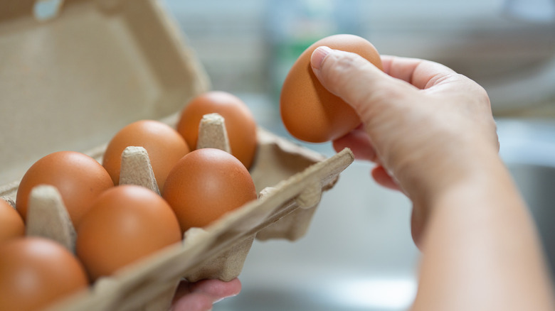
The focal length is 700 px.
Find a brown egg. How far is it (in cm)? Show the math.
Pixel: (315, 99)
Opposite edges: (298, 138), (349, 35)
Span in the image = √((349 - 298)² + (138 - 35)²) = 115 px
Actual span ≈ 5.6 cm
Distance from the camera = focal length · actual span / span in the image = 700 · 5.6 / 115 = 34.1 cm
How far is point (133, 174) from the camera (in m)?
0.315
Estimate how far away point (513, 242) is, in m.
0.268
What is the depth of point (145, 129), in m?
0.344
